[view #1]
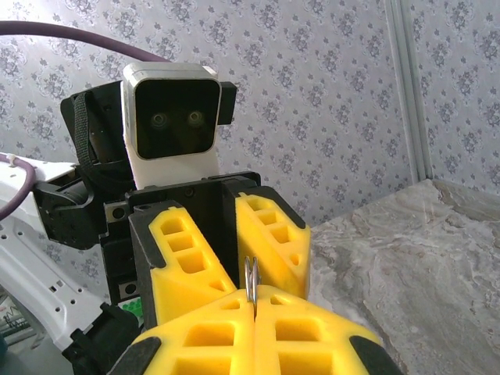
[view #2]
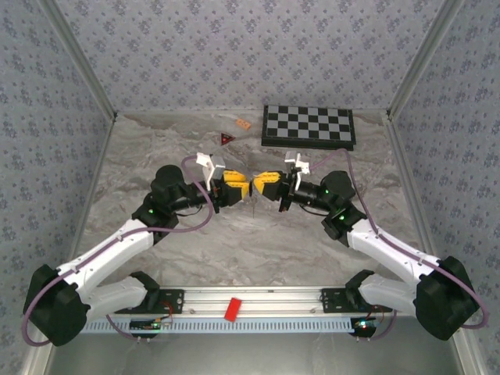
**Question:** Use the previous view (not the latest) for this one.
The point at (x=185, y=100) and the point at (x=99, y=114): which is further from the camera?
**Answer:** point at (x=99, y=114)

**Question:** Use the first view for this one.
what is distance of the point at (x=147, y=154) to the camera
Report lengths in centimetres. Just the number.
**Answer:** 16.0

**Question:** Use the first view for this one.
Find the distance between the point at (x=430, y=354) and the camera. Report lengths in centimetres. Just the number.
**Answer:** 37.4

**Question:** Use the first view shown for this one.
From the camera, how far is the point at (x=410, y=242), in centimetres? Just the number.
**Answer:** 57.9

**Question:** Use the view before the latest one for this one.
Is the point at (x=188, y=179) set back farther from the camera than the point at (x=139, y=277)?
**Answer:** Yes.

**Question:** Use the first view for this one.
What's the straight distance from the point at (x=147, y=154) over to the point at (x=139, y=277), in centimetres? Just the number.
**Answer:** 6.3

